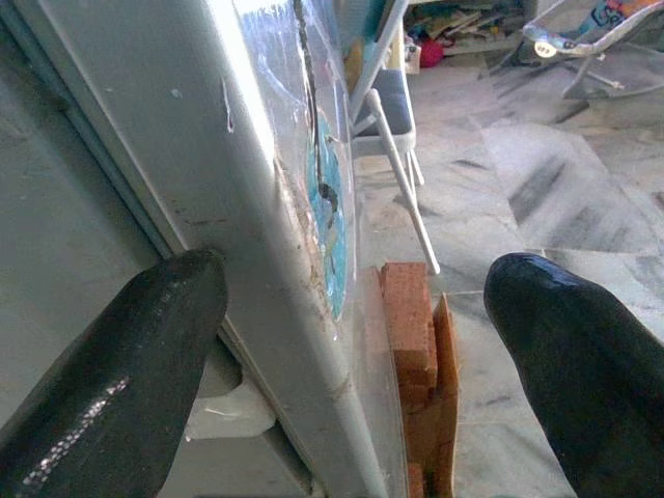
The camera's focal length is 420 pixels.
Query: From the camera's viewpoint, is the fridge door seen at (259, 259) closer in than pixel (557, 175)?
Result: yes
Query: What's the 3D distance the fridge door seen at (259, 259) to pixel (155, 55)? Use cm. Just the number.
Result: 4.8
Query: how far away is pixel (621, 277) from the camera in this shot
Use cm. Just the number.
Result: 93.7
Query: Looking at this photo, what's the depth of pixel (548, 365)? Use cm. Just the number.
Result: 7.7
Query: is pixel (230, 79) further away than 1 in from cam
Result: yes
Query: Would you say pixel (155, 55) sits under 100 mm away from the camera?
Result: yes
